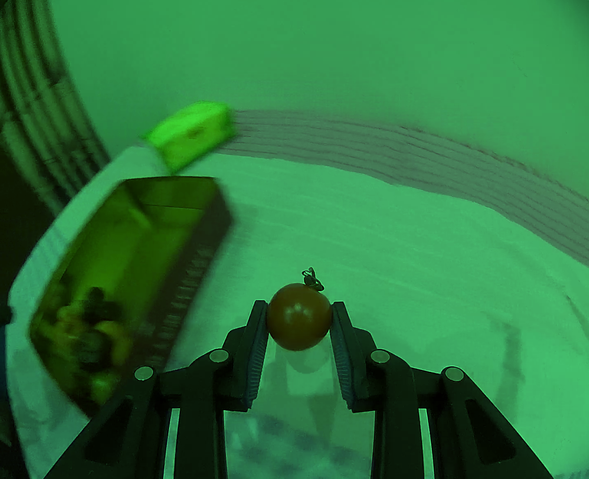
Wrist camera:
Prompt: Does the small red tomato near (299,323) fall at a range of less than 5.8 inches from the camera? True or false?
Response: true

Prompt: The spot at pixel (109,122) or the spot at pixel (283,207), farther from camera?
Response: The farther one is the spot at pixel (109,122).

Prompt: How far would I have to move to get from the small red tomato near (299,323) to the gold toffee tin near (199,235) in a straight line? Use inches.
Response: About 5.0 inches.

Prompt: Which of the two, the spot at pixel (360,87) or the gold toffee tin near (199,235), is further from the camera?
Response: the spot at pixel (360,87)

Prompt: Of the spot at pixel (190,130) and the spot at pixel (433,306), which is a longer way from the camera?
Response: That's the spot at pixel (190,130).

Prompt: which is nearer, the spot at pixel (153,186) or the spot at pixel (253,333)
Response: The spot at pixel (253,333) is the nearer one.

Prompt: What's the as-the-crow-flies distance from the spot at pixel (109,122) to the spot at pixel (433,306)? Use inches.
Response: My estimate is 44.6 inches.

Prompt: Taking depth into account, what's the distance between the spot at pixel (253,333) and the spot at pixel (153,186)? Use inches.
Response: I'd say 9.8 inches.

